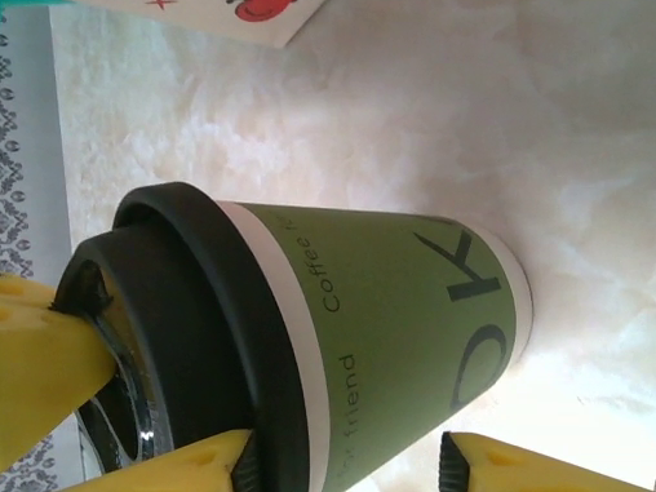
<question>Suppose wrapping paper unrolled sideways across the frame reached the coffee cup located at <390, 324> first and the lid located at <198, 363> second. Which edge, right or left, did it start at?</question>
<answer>right</answer>
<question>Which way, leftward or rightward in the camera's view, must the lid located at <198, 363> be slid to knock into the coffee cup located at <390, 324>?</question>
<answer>rightward</answer>
